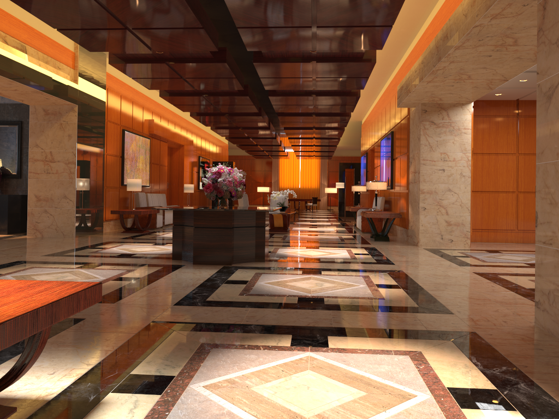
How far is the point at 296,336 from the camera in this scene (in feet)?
10.5

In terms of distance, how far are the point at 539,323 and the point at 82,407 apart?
10.1 ft

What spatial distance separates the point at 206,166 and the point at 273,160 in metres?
12.4

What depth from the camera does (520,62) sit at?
251 inches

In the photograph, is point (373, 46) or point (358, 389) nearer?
point (358, 389)

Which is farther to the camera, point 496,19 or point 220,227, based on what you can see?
point 220,227

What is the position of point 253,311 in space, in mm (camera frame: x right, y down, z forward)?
(-211, 970, 3854)

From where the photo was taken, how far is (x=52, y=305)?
1.73 meters

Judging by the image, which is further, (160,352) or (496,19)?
(496,19)

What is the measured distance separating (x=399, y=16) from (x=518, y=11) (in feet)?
13.9

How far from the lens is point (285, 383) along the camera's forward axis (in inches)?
94.0

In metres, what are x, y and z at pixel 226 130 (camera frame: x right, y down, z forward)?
(-1.91, -2.18, 17.53)

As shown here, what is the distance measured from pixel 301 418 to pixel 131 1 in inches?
214

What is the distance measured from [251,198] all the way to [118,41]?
26875 millimetres

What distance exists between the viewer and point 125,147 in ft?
41.1

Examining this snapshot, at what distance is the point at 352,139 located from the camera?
89.7 ft

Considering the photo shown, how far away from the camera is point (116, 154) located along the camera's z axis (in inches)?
477

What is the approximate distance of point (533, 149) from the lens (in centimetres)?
1012

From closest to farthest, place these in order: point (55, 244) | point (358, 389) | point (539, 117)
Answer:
point (358, 389), point (539, 117), point (55, 244)

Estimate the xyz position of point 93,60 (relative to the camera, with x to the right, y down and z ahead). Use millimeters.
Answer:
(-4104, -2870, 10681)

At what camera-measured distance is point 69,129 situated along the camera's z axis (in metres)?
10.0

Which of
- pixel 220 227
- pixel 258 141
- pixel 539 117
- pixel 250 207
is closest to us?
pixel 539 117

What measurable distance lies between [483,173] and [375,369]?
8.58 m
